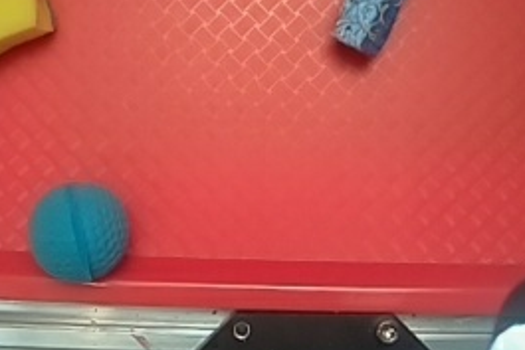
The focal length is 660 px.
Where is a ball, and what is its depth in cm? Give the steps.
Location: (82, 232)
Edge pixels: (30, 234), (129, 234)
Size in the image = 129 - 30 = 99 px
Physical size: about 3.9 cm
Depth = focal length * physical size / size in the image = 660 * 3.9 / 99 = 26.0 cm
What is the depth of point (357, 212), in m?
0.288
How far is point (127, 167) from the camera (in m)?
0.293
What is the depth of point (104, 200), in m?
0.263
